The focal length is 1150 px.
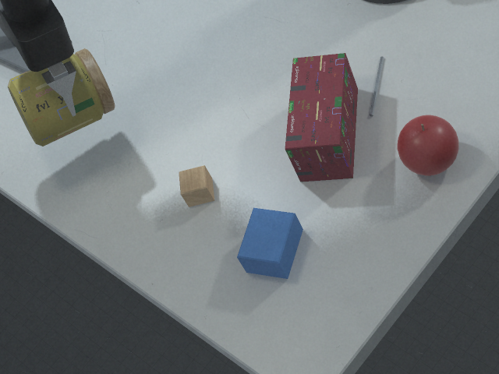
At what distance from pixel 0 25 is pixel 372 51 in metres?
0.490

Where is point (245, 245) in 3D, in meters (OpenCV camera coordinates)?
(-0.004, 0.064, 1.246)

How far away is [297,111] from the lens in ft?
4.198

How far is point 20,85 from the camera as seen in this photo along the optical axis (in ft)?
4.218

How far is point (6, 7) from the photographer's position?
118.6 cm

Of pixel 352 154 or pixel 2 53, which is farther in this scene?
pixel 2 53

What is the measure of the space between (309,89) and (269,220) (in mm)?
158

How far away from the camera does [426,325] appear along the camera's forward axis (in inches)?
80.88

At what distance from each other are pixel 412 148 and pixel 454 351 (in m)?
0.869

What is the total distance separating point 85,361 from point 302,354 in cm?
108.9

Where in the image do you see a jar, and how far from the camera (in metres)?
[52,107], 1.283 metres

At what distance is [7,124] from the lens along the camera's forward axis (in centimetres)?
149.1

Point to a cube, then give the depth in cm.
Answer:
(196,186), 131.5 cm

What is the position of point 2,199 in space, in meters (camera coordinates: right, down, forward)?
(-0.533, 0.028, 2.480)

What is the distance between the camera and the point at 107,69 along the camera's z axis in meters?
1.490

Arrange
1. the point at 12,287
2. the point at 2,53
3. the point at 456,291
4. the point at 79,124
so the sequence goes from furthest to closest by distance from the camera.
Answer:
1. the point at 12,287
2. the point at 456,291
3. the point at 2,53
4. the point at 79,124

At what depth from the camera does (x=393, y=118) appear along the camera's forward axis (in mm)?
1326

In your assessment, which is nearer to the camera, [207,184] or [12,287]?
[207,184]

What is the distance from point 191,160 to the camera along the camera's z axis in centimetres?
137.7
